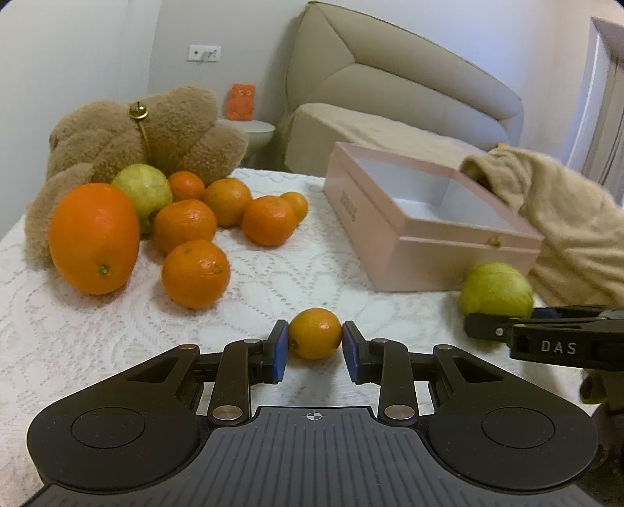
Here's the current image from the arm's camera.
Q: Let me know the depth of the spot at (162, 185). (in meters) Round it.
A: The spot at (162, 185) sits about 0.21 m away.
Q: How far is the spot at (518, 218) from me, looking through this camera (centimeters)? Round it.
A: Its depth is about 27 cm.
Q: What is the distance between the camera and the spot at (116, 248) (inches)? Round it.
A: About 6 in.
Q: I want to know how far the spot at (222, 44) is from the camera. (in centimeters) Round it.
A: 115 cm, roughly.
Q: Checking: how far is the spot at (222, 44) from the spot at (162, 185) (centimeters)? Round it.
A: It's about 145 cm.
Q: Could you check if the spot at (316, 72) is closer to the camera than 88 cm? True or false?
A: False.
